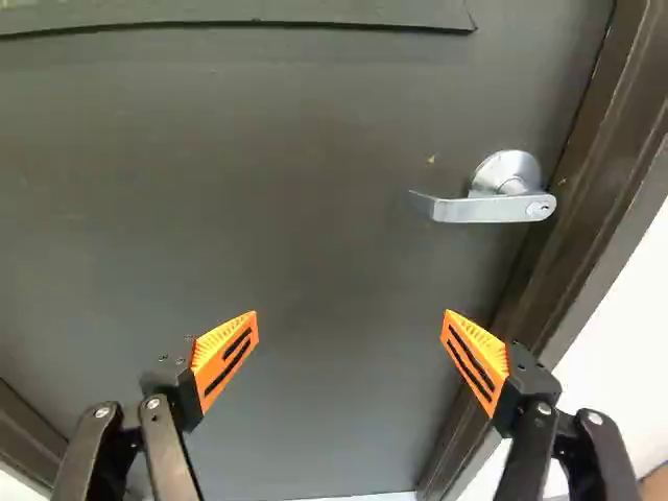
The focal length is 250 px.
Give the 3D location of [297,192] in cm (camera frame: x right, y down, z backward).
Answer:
(-5.3, -8.1, -29.5)

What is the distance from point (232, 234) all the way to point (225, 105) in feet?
0.463

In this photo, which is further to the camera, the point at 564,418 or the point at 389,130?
the point at 389,130

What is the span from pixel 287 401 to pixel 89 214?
436 mm

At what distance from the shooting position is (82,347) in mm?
402

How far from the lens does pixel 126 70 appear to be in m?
0.229

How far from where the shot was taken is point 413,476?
731 mm

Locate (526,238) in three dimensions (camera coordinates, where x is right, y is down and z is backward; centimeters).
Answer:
(25.4, -3.2, -34.3)

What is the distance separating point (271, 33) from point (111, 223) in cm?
28.1

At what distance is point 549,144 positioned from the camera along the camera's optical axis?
0.282 meters

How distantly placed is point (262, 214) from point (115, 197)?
0.167m

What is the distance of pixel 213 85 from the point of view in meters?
0.239

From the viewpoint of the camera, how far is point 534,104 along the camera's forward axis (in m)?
0.261

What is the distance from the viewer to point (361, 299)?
381 mm

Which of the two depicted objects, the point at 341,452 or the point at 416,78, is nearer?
the point at 416,78

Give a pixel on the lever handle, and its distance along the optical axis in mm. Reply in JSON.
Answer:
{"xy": [484, 209], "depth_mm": 247}

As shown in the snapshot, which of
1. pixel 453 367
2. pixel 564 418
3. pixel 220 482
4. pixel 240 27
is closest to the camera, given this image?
pixel 564 418

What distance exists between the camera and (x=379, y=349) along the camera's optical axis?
440mm
